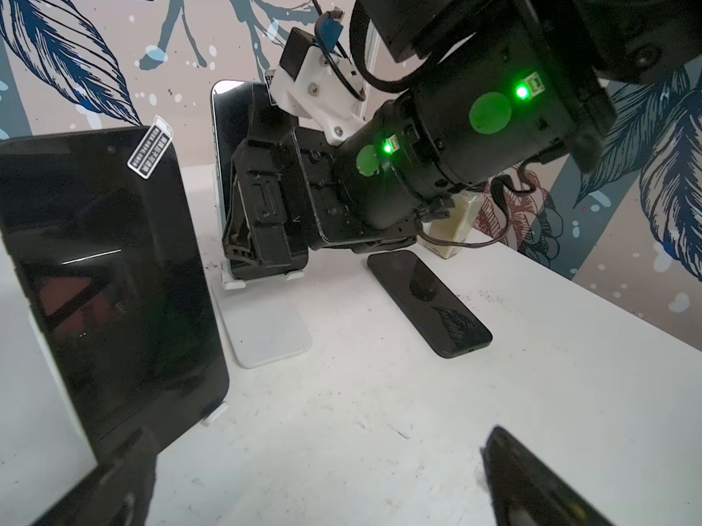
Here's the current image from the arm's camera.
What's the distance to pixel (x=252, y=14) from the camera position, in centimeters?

52.4 cm.

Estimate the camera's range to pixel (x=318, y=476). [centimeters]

21.9 cm.

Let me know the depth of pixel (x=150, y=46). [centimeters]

44.4 cm.

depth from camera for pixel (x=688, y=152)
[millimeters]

448 mm.

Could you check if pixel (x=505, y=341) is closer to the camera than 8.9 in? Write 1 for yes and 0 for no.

0

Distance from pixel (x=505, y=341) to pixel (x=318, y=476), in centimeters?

23.8 cm.

